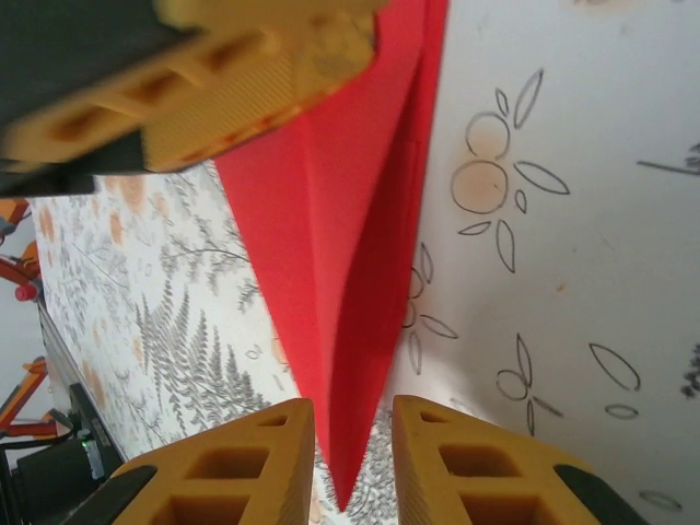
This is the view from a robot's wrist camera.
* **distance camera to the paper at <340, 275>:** 11.6 cm
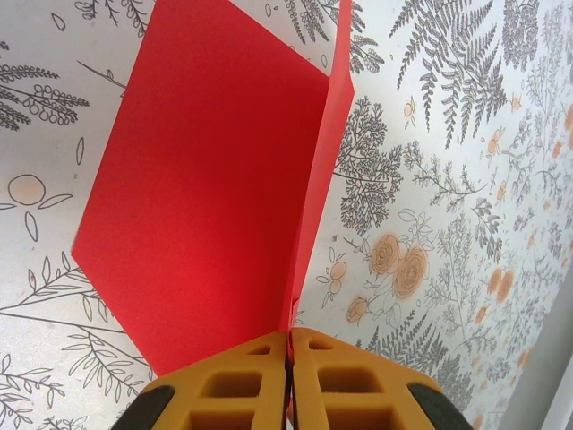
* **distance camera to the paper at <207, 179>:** 13.4 cm
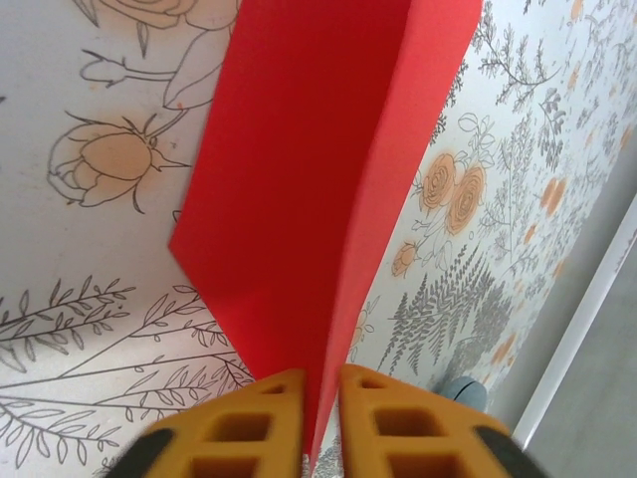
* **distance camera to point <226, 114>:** 8.2 cm
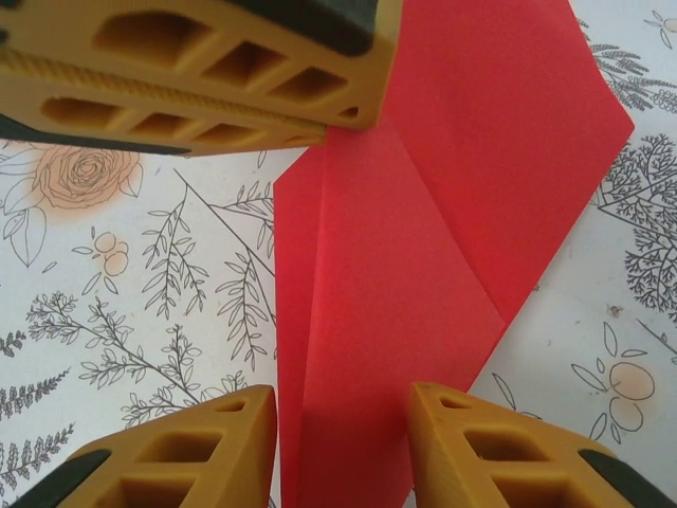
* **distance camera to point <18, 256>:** 15.7 cm
